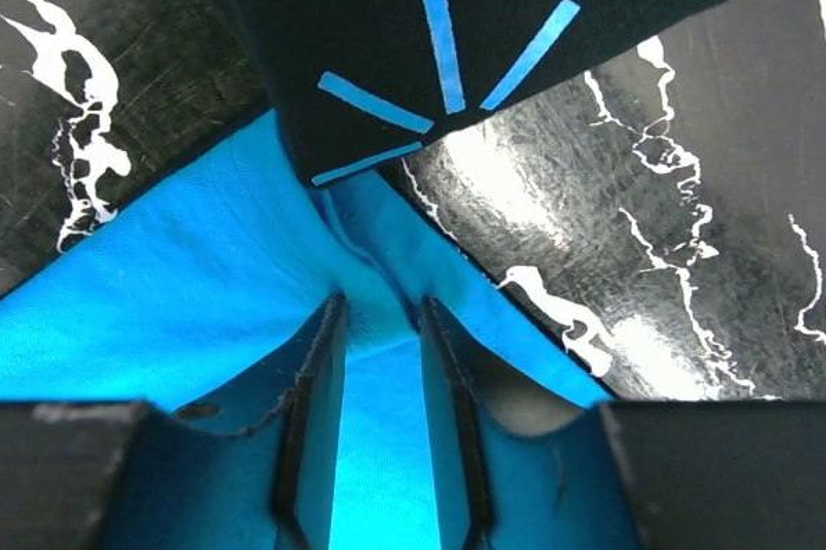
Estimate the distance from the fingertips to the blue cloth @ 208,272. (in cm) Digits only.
5
